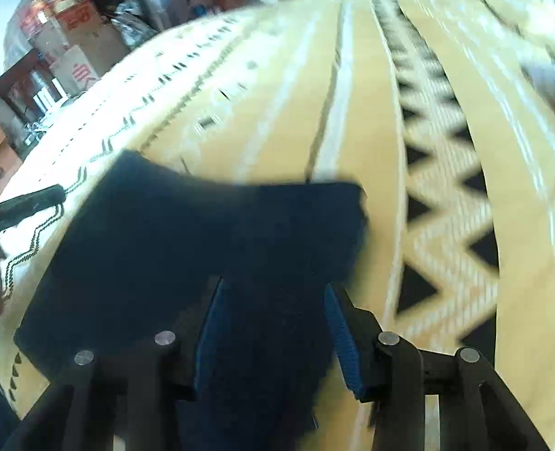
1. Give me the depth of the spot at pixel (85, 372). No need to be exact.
0.06 m
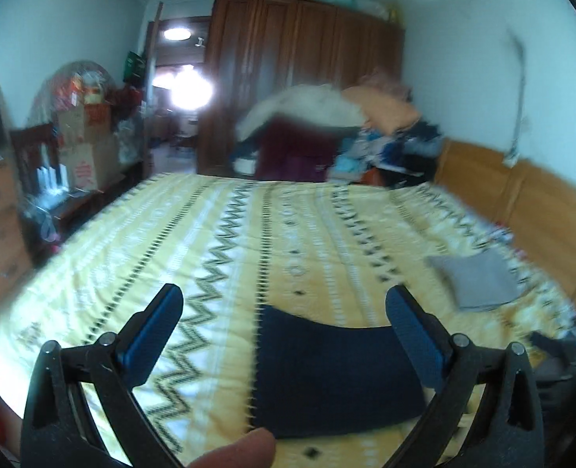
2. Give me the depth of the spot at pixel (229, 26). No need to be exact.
1.53 m
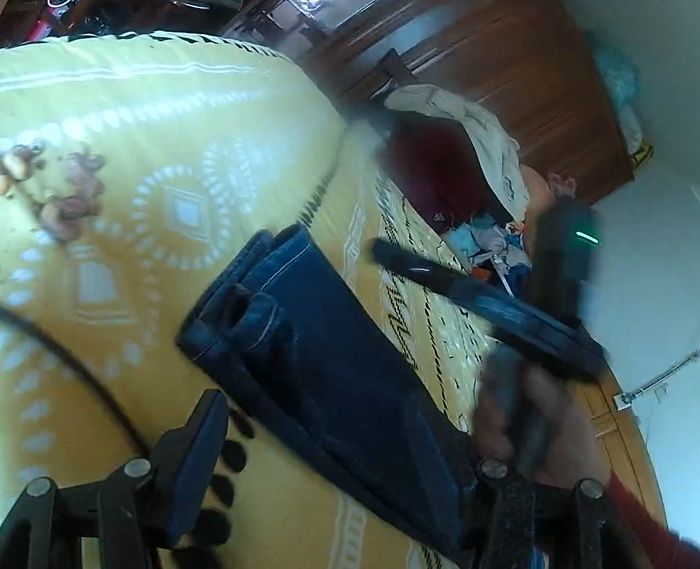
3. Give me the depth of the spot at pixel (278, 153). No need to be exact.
0.40 m
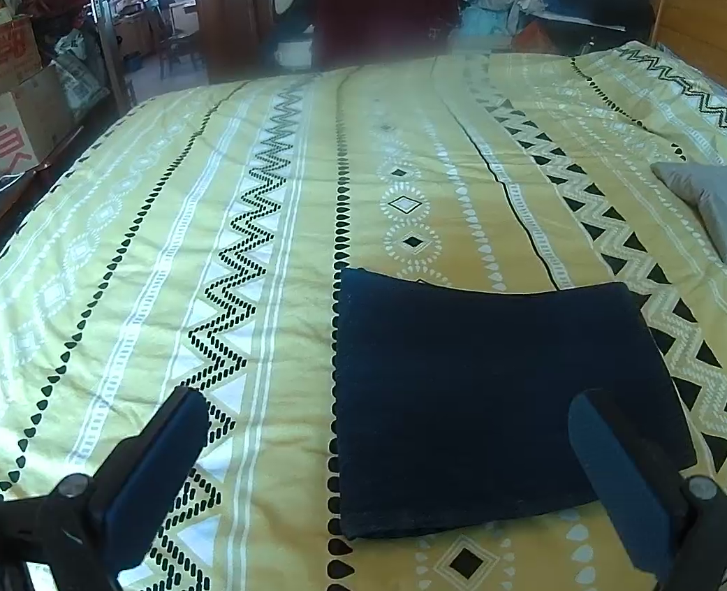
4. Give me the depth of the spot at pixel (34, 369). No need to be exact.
0.41 m
